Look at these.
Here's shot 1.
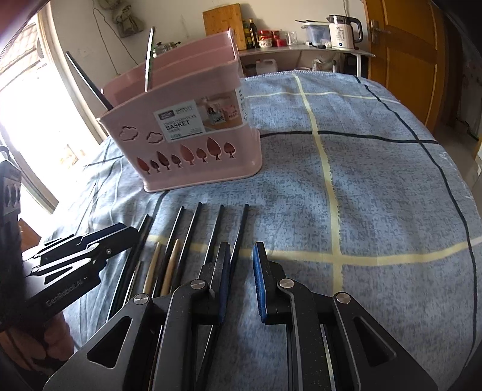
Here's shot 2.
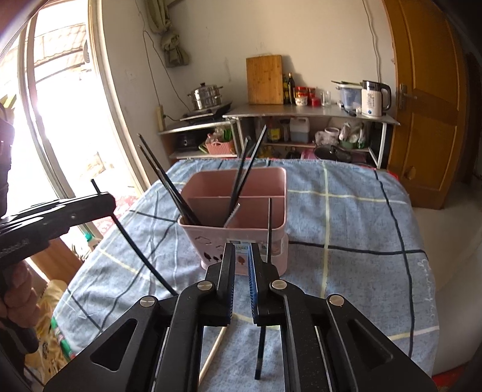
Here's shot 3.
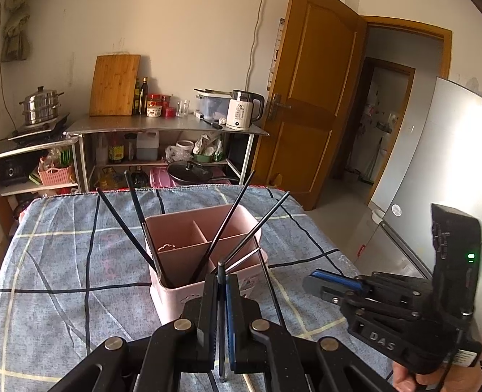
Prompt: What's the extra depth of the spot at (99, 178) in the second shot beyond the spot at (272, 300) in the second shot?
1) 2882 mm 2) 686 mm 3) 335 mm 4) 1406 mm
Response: 1) 2882 mm

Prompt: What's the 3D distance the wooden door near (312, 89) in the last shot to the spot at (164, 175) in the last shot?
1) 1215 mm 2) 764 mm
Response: 1) 1215 mm

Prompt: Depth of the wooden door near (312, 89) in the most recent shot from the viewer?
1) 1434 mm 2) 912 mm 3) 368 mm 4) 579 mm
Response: 1) 1434 mm

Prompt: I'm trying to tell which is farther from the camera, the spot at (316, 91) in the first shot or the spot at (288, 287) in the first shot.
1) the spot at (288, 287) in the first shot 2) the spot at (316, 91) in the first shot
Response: 2) the spot at (316, 91) in the first shot

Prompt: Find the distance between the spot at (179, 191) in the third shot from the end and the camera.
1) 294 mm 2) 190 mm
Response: 2) 190 mm

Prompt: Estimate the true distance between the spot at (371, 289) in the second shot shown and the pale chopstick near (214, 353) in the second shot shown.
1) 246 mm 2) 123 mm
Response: 1) 246 mm

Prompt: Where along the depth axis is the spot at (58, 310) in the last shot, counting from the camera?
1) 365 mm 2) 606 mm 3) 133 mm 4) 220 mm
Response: 4) 220 mm

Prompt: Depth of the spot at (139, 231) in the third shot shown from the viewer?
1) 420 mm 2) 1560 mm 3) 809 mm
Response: 1) 420 mm

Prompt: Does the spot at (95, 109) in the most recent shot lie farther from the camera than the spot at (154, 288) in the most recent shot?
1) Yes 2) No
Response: 1) Yes

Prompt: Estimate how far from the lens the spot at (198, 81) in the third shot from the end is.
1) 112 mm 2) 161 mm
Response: 1) 112 mm

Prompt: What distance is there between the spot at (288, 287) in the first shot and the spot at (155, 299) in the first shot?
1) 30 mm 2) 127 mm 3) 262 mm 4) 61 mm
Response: 4) 61 mm

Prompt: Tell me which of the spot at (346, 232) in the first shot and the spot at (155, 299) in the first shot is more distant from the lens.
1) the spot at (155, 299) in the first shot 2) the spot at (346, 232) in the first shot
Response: 2) the spot at (346, 232) in the first shot

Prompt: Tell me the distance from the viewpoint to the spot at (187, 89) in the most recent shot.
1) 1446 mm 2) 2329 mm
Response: 1) 1446 mm

